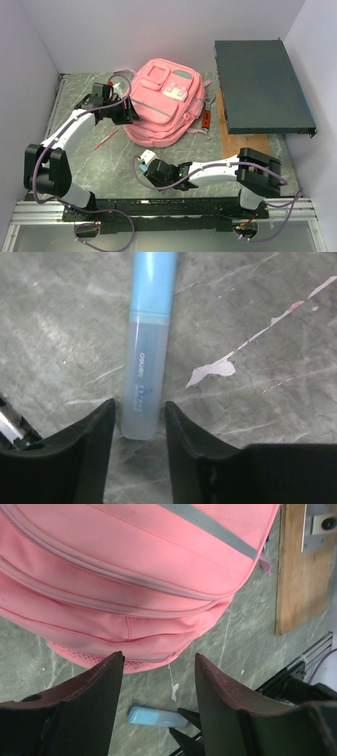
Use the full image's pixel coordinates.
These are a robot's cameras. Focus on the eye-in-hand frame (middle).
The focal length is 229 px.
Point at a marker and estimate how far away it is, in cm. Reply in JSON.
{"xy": [149, 331], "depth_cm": 12.8}
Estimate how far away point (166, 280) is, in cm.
12.1
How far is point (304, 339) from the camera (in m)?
0.14
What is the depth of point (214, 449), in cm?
7.2
